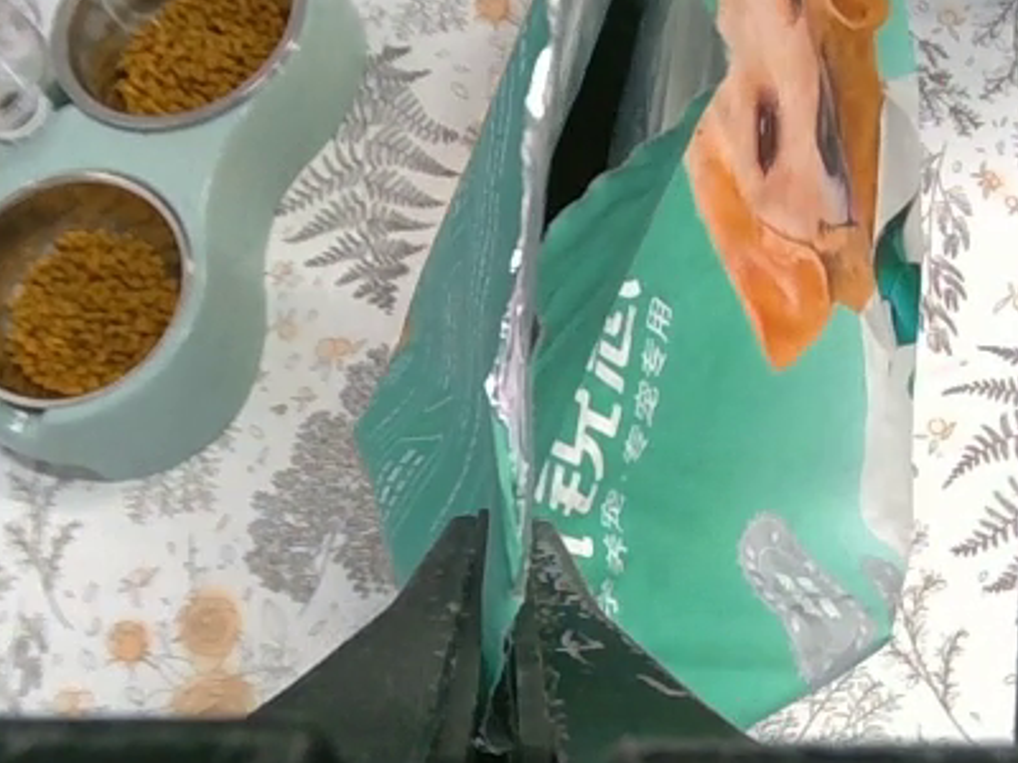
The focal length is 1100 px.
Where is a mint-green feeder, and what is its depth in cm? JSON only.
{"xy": [176, 179], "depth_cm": 51.7}
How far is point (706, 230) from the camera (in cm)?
19.3
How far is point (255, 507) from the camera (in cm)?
51.4
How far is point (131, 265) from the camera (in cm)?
53.9
